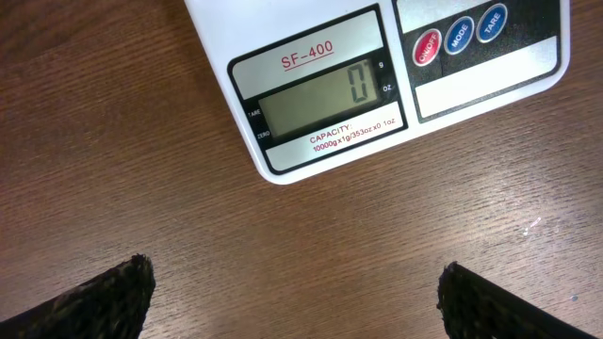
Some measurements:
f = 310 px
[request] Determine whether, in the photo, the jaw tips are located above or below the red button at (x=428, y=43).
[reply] below
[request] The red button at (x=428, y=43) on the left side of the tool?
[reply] no
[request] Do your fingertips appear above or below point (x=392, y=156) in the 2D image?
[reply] below
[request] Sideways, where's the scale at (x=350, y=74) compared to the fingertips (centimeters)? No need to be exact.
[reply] right 2 centimeters
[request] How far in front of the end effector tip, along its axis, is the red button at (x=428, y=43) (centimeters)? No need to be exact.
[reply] 7 centimeters
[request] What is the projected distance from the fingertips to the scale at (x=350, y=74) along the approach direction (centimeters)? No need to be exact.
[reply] 7 centimeters
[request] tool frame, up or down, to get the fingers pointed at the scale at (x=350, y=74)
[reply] up
